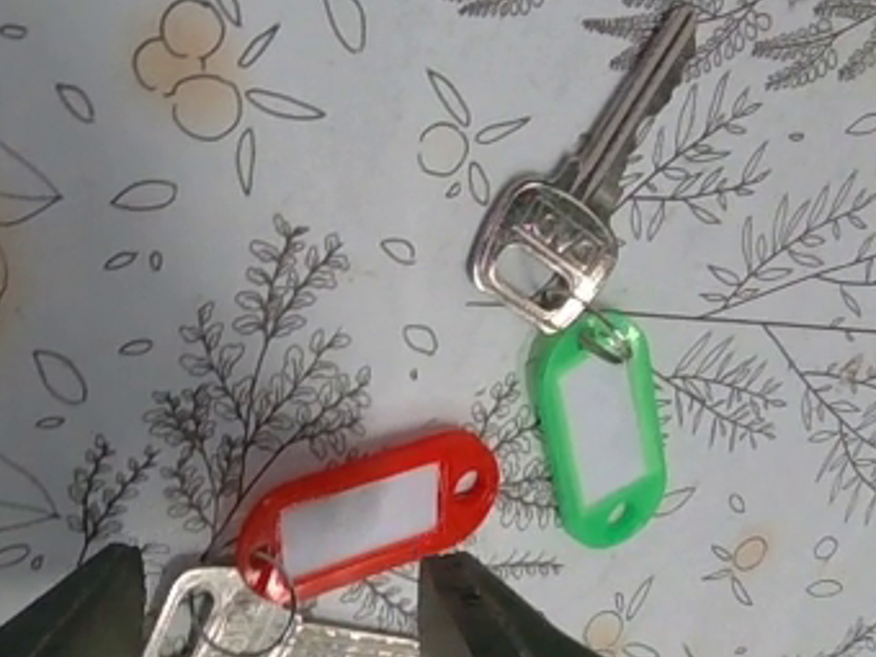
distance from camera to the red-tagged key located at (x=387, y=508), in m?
0.168 meters

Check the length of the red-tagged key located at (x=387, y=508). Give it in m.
0.048 meters

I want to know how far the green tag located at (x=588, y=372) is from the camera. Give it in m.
0.170 meters

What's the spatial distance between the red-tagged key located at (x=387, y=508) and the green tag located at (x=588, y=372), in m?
0.041 meters

